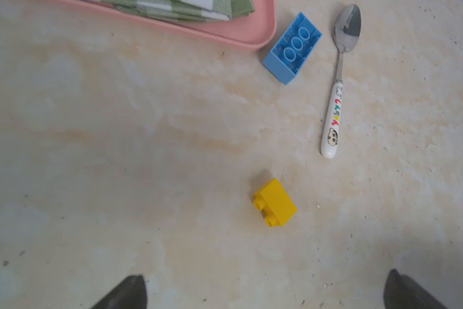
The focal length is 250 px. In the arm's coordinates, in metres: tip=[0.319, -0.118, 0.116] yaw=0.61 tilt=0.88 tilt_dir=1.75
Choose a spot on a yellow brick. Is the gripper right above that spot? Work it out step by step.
Yellow brick: pixel (275, 203)
Spot straight below the gripper: (194, 255)
Offset right in the picture ≈ 0.058 m
Offset up in the picture ≈ 0.035 m
Picture right, in the arm's axes = (cos(yaw), sin(yaw)) = (cos(0.61), sin(0.61)) = (0.820, 0.573)
Picture up, in the arm's axes = (-sin(yaw), cos(yaw)) = (-0.573, 0.820)
Move = offset right × picture right + offset up × picture up = 0.058 × (0.820, 0.573) + 0.035 × (-0.573, 0.820) = (0.028, 0.062) m
Goal = tip + move = (0.319, -0.118) + (0.028, 0.062) = (0.347, -0.056) m
Distance to move = √(0.028² + 0.062²) = 0.068 m
Lined up (within 0.02 m)? 0.068 ≥ 0.02, so no
